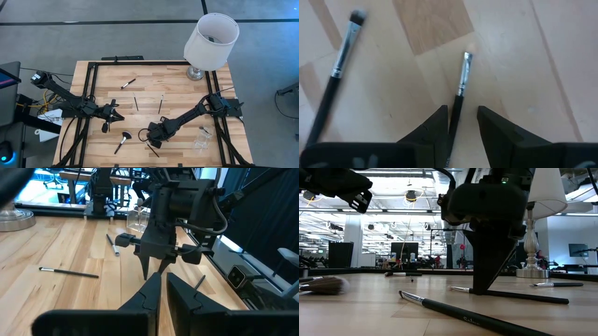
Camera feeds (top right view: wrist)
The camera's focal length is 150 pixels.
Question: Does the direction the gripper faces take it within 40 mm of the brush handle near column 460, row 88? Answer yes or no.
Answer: Yes.

